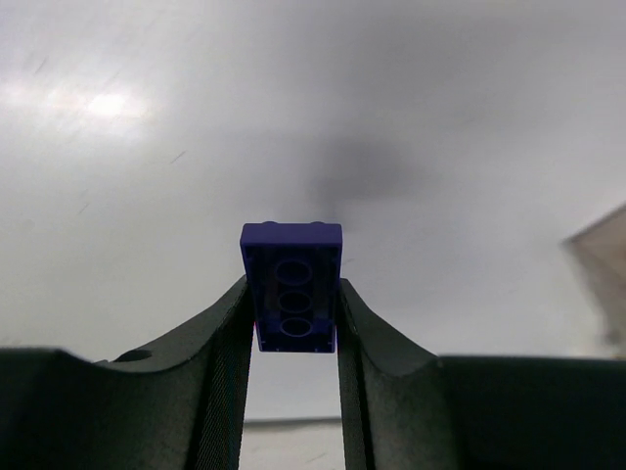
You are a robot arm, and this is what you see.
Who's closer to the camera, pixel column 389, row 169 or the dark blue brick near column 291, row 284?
the dark blue brick near column 291, row 284
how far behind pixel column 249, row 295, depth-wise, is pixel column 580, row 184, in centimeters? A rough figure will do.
Pixel column 580, row 184 is farther by 8 centimetres.
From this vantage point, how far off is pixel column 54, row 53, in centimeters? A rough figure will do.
Approximately 14 centimetres.
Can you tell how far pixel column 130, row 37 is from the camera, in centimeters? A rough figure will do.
It's 14 centimetres away.
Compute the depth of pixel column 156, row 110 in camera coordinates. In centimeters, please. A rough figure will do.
It's roughly 16 centimetres from the lens.
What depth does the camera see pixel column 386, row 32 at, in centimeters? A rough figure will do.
The camera is 15 centimetres from pixel column 386, row 32.
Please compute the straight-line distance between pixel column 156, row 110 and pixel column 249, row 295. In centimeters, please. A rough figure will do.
Roughly 9 centimetres in a straight line.
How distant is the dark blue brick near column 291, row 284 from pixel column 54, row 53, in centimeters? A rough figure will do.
~12 centimetres
